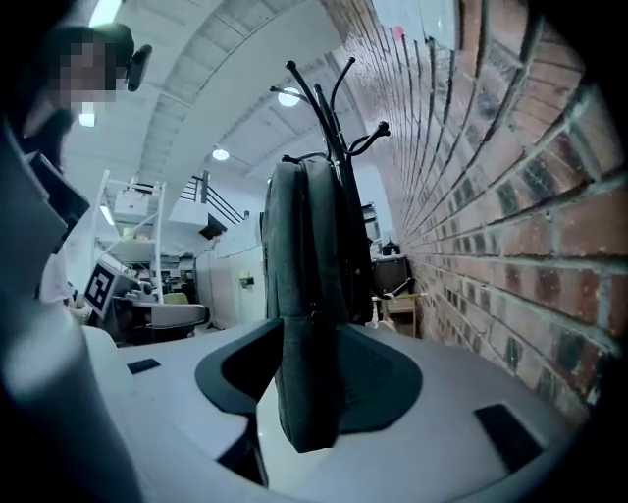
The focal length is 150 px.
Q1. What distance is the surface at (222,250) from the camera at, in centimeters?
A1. 218.9

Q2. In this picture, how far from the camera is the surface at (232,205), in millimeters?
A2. 4249

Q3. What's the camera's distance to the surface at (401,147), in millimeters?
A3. 662

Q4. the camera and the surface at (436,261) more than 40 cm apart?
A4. Yes.

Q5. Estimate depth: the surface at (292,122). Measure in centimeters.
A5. 337.5

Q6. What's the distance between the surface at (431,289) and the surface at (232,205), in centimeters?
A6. 502.5

